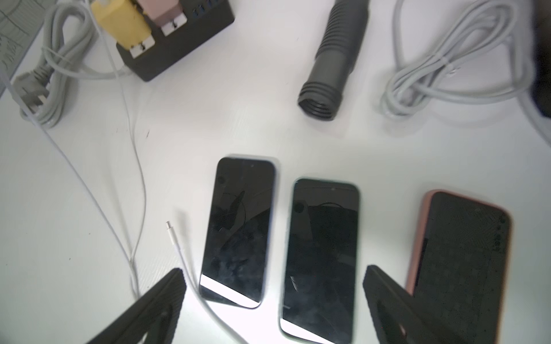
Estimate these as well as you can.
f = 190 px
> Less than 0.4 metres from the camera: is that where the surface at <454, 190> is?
Yes.
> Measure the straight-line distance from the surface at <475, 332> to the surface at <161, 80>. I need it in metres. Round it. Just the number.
0.44
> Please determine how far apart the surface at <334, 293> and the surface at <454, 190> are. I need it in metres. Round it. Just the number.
0.16
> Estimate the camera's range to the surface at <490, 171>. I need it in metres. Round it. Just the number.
0.20
